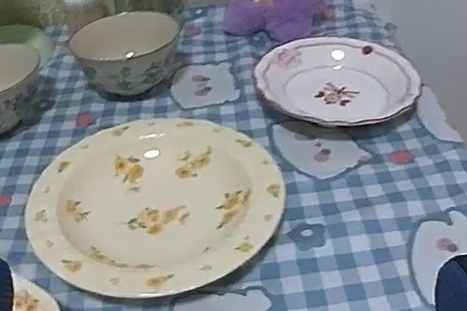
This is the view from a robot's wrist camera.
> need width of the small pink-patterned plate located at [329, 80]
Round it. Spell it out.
eighteen centimetres
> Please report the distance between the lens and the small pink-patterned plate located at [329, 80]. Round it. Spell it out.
fifty-nine centimetres
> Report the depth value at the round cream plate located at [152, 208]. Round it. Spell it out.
forty-four centimetres
